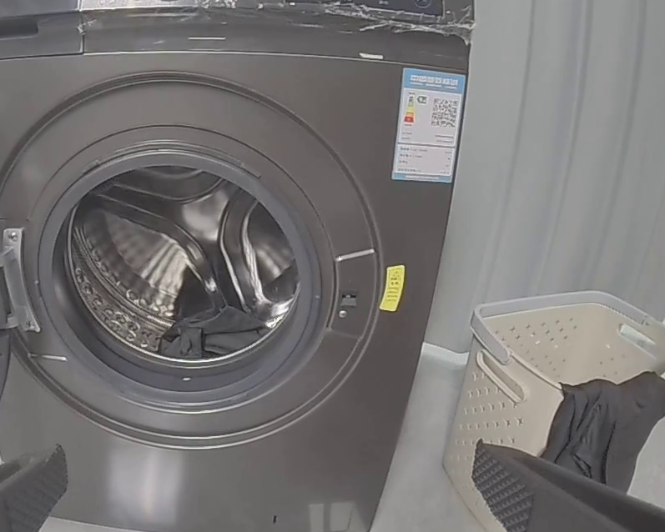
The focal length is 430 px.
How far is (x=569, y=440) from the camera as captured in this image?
55.3 cm

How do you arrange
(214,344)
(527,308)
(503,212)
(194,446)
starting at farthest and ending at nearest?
(503,212)
(527,308)
(214,344)
(194,446)

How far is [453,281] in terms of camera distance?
1.176 metres

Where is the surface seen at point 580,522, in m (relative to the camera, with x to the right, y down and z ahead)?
(0.046, 0.047, 0.069)

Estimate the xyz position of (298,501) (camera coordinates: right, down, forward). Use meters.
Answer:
(-0.043, 0.358, 0.616)

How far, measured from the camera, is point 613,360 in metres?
0.840

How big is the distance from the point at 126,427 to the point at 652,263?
155.7cm

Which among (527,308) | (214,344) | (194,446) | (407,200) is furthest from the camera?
(527,308)

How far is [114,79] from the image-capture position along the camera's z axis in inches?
13.91

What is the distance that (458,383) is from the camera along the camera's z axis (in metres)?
1.130

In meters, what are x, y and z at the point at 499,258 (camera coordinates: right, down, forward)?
(0.463, -0.016, 1.185)

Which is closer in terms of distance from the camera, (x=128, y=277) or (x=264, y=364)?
(x=264, y=364)

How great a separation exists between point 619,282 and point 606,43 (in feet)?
2.355

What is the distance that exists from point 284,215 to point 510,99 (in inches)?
31.73

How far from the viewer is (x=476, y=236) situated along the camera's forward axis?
1.125 meters

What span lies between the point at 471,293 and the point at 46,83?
109.9 cm

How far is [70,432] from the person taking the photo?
20.11 inches

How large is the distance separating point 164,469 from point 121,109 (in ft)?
1.586

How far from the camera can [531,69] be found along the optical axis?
100.2cm

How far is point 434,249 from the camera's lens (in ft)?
1.571

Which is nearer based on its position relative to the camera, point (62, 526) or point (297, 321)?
point (297, 321)

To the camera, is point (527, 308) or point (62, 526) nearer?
point (62, 526)

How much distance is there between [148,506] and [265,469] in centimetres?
20.5
